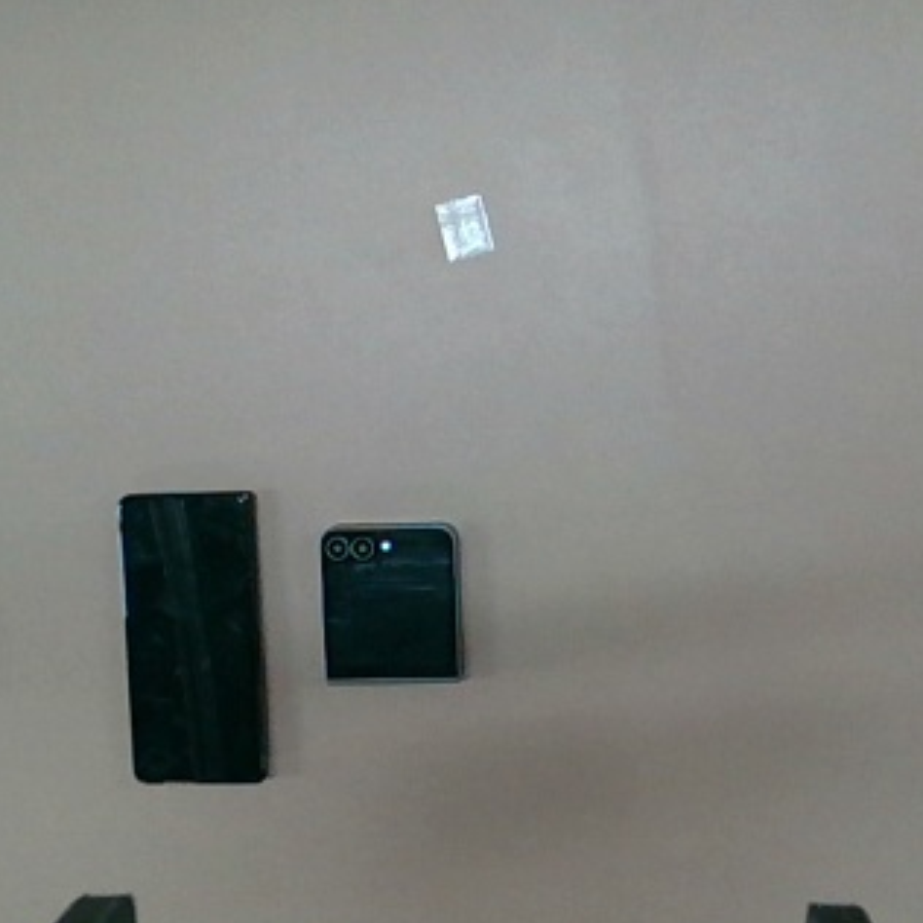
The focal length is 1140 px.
From the image, the width of the small black phone at pixel x=392, y=573 is estimated at 0.07 m.
The z-distance from the camera to the small black phone at pixel x=392, y=573 is 0.60 m.
